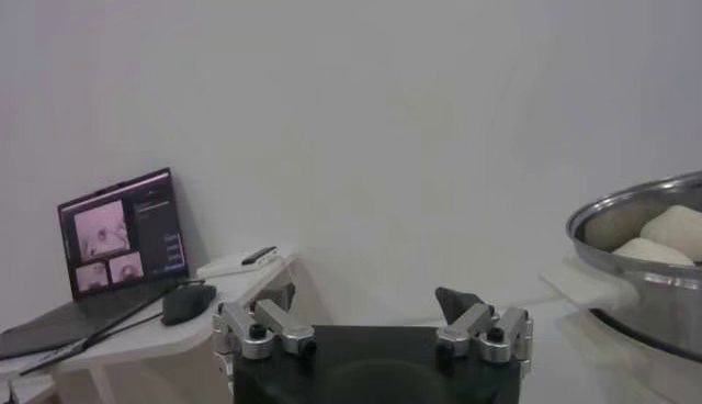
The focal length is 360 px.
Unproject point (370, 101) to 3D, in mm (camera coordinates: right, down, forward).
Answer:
(34, -197, 698)

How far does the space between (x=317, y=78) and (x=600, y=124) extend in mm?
514

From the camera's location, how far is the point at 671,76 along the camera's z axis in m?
0.56

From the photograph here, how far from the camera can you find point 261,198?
2.583 feet

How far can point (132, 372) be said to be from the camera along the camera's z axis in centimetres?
96.6

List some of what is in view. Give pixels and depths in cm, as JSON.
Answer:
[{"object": "mouse", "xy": [189, 302], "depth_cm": 54.0}, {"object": "laptop", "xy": [121, 231], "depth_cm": 86.2}, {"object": "steamer", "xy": [647, 296], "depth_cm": 28.2}]

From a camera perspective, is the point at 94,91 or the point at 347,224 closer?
the point at 347,224

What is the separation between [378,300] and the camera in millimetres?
756

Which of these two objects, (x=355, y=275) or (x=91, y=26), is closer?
(x=355, y=275)

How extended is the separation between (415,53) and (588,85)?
0.977 ft

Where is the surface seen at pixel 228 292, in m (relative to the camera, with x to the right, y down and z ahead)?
(-0.213, 0.153, 0.619)

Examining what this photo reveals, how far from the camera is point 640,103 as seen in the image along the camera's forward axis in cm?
58.3

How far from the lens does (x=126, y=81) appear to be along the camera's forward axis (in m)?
0.83

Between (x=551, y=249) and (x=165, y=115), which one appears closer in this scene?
(x=551, y=249)

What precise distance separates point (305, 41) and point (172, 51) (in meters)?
0.31

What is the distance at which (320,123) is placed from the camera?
0.73m

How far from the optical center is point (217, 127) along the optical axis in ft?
2.59

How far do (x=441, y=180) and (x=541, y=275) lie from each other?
34.1 centimetres
